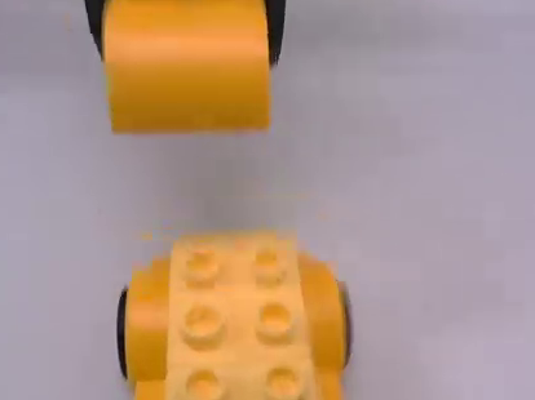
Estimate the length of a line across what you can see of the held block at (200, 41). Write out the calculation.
Real size: about 3.2 cm
Endpoints: (102, 41), (268, 41)
Size in pixels = 268 - 102 = 166 px
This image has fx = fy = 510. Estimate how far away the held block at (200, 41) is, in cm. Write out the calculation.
Distance = focal length * real size / size in pixels = 510 * 3.2 / 166 = 9.8 cm
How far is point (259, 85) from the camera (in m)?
0.10
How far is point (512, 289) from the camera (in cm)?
17.6
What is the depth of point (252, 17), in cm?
10.1
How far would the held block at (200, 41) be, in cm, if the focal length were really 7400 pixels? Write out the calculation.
Distance = focal length * real size / size in pixels = 7400 * 3.2 / 166 = 142.7 cm
